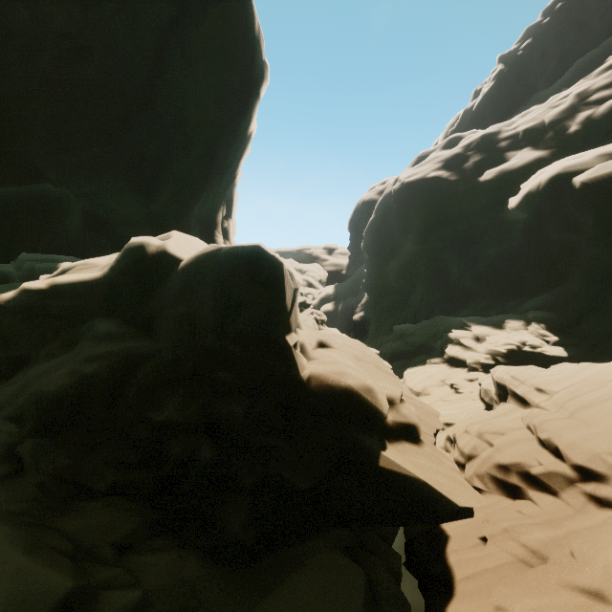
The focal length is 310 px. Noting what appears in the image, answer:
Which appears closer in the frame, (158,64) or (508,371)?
(508,371)

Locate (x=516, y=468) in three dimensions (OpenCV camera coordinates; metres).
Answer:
(6.64, 5.10, 9.63)

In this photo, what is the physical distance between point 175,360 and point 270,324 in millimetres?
2150

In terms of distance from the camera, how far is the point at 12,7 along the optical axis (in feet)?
49.6

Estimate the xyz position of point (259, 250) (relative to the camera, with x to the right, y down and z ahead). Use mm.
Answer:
(-651, -786, 4297)

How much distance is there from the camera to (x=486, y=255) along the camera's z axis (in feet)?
99.6

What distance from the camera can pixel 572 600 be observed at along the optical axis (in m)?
6.08

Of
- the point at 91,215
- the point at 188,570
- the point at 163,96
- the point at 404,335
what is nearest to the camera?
the point at 188,570

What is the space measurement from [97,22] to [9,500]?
20.7m

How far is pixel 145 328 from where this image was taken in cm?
632

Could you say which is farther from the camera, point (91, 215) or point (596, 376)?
point (91, 215)

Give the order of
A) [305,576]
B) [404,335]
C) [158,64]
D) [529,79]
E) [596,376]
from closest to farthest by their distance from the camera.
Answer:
[305,576] → [596,376] → [158,64] → [404,335] → [529,79]

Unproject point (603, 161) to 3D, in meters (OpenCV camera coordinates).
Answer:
(21.00, -10.22, 21.58)

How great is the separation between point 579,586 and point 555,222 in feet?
82.6

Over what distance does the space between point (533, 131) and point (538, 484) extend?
42.9 m

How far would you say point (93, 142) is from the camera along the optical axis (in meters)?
16.0

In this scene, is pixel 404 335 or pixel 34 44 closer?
pixel 34 44

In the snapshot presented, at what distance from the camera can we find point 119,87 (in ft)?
52.5

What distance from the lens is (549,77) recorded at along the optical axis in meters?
51.7

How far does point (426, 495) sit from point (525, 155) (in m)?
42.1

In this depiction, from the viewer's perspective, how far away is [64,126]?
1565 cm

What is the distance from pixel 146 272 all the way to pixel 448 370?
21293mm

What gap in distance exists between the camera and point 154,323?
6.24 m
